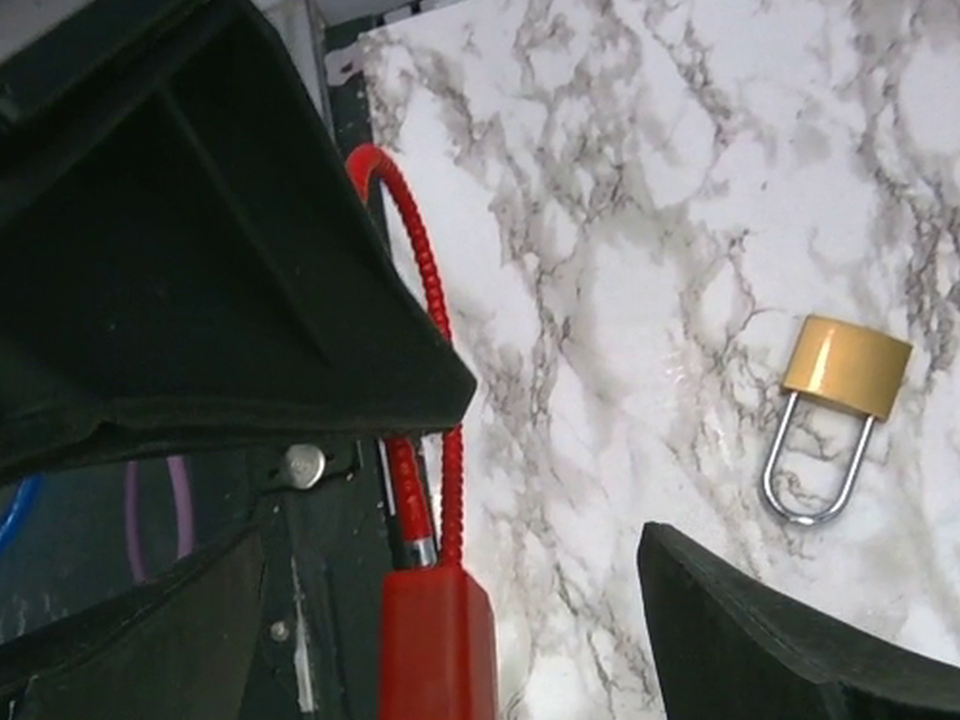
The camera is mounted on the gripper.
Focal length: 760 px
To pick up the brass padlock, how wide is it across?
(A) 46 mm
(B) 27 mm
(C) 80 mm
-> A
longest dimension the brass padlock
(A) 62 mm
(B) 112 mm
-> B
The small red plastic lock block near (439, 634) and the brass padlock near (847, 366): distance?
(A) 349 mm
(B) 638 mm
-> A
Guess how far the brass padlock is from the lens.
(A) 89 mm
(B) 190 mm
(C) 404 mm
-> C
